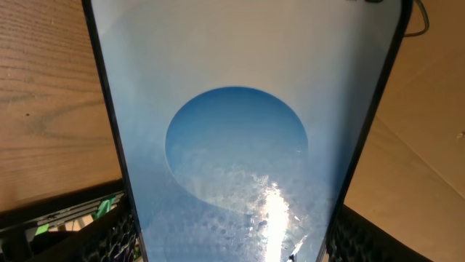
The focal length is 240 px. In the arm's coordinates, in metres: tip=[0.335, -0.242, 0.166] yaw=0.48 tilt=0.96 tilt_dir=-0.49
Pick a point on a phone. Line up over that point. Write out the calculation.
Phone: pixel (244, 80)
Spot straight below the gripper: (231, 215)
Offset right in the picture ≈ 0.024 m
Offset up in the picture ≈ 0.045 m
Picture right, in the arm's axes = (cos(yaw), sin(yaw)) = (cos(0.48), sin(0.48)) = (0.887, 0.462)
Picture up, in the arm's axes = (-sin(yaw), cos(yaw)) = (-0.462, 0.887)
Move = offset right · picture right + offset up · picture up = 0.024 · (0.887, 0.462) + 0.045 · (-0.462, 0.887) = (0.000, 0.051) m
Goal = tip + move = (0.335, -0.242) + (0.000, 0.051) = (0.335, -0.191) m
Length of the move = √(0.000² + 0.051²) = 0.051 m
Lined up already (within 0.02 m)? 0.051 ≥ 0.02, so no
